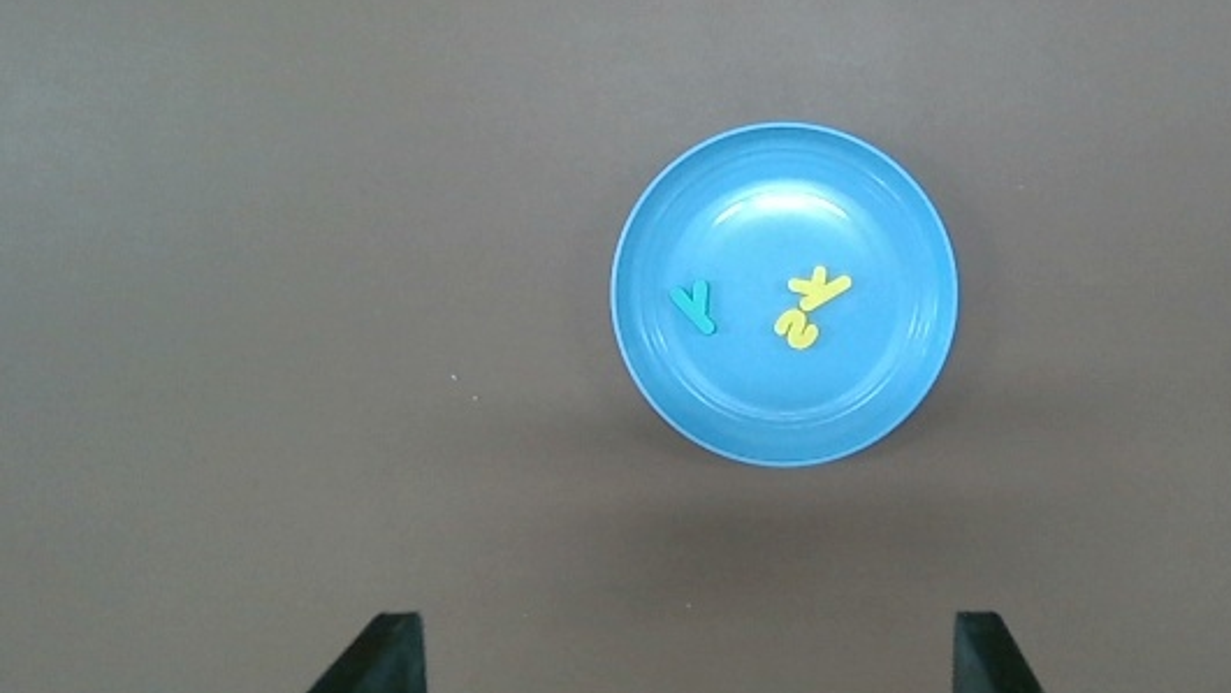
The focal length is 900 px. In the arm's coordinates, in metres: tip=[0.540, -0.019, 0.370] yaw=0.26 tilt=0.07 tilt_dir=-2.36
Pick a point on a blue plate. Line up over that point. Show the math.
Blue plate: pixel (784, 281)
Going straight down, the gripper lands at: (768, 321)
Error right in the picture ≈ 0.010 m
Error up in the picture ≈ 0.023 m
Picture right, in the arm's axes = (cos(yaw), sin(yaw)) = (cos(0.26), sin(0.26)) = (0.966, 0.257)
Picture up, in the arm's axes = (-sin(yaw), cos(yaw)) = (-0.257, 0.966)
Move = error right × picture right + error up × picture up = 0.010 × (0.966, 0.257) + 0.023 × (-0.257, 0.966) = (0.004, 0.025) m
New position = tip + move = (0.540, -0.019) + (0.004, 0.025) = (0.544, 0.006) m
Length of the move = √(0.004² + 0.025²) = 0.025 m
Lined up to begin with (within 0.02 m)? 0.025 ≥ 0.02, so no
